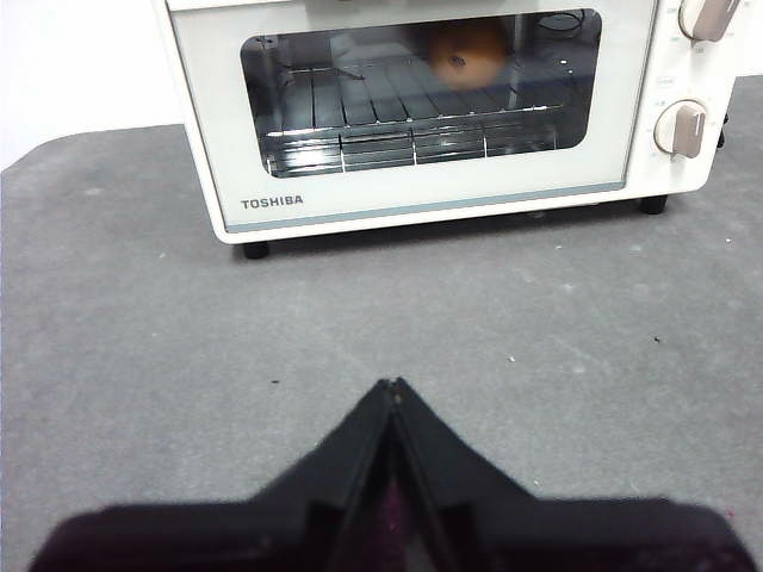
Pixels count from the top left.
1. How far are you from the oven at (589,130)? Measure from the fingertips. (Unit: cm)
32.1 cm
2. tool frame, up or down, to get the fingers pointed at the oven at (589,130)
up
